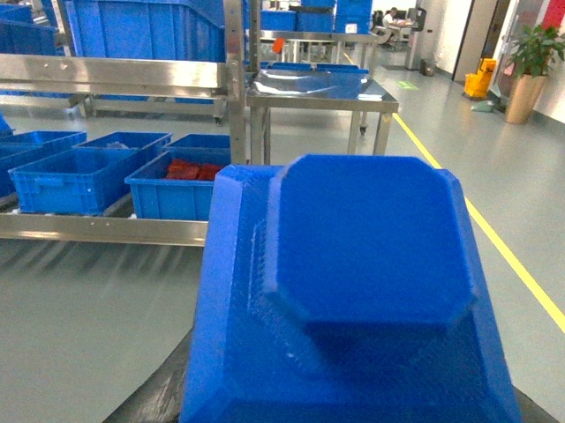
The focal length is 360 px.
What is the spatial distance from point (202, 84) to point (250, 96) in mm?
250

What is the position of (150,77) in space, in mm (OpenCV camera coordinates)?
(-410, -415, 1033)

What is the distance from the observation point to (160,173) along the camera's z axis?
1.558m

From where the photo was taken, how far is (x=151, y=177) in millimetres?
1469

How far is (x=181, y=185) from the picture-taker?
50.16 inches

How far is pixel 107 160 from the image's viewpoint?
170.4 cm

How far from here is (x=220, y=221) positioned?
0.218 ft

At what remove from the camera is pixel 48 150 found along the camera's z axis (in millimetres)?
1771

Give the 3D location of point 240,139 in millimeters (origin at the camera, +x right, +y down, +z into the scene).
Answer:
(-182, -288, 1275)

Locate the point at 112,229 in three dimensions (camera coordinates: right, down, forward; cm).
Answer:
(-66.9, 3.5, 133.1)

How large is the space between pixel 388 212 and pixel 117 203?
5.121 ft

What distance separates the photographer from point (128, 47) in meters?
1.013

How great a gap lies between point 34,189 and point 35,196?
0.096 feet

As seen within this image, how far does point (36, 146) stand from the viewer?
5.609 feet

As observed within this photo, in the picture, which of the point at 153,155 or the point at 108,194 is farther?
the point at 153,155

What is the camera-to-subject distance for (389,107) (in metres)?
1.273

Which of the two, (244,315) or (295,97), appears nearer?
(244,315)

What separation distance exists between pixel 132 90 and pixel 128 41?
0.131 meters

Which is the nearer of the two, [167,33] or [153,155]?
[167,33]

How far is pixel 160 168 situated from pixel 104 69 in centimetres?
58.4

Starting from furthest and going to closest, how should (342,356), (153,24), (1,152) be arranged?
(1,152), (153,24), (342,356)

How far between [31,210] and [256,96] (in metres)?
0.966

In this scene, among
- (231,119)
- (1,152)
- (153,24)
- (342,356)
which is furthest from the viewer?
(1,152)
